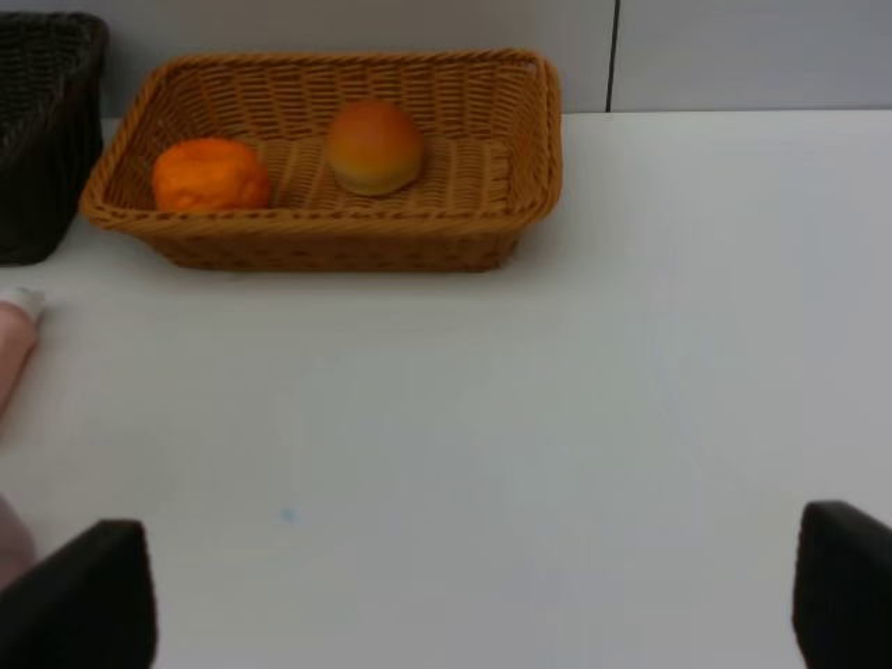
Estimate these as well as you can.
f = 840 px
**The pink bottle at (x=20, y=303) is the target. Which way does the tan basket at (x=484, y=108) have to move in the image to reach it, right or left?**
left

**Given the dark basket at (x=50, y=52), is the tan basket at (x=484, y=108) left or right of it in the image?**
right

**In screen terms, is the dark basket at (x=50, y=52) up or down from the pink bottle at (x=20, y=303)?**
up

**To put the pink bottle at (x=20, y=303) at the tan basket at (x=484, y=108), which way in the frame must it move? Answer with up or down.**
up

